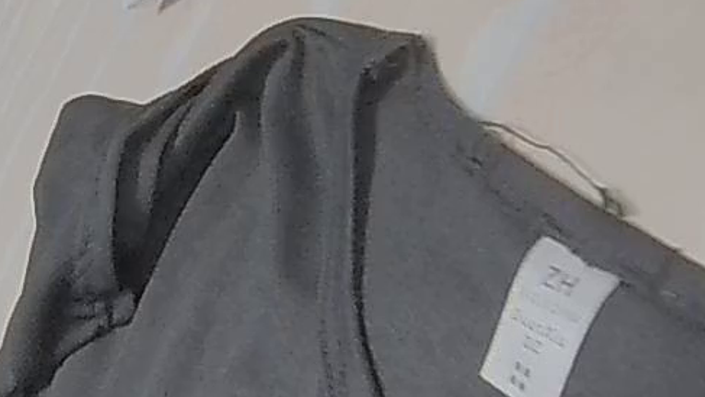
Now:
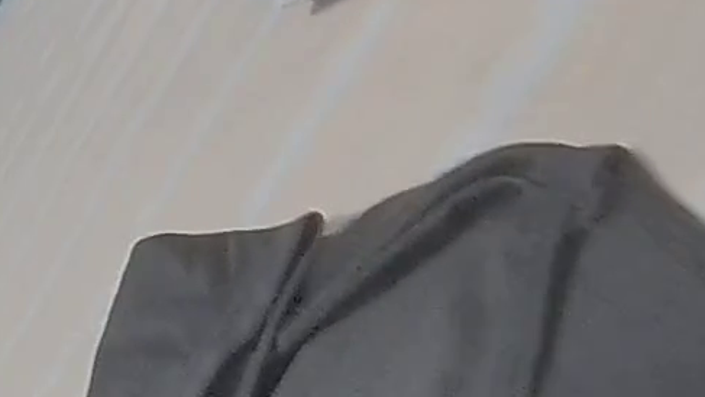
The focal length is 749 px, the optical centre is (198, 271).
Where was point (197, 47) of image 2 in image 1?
[76, 45]
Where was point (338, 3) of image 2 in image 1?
out of view
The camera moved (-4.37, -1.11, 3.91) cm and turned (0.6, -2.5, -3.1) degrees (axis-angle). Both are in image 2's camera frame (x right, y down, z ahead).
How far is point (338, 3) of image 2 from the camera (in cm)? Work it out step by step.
Same point in image 1: out of view, so can't triangulate
Depth by eye ≈ 28.4 cm
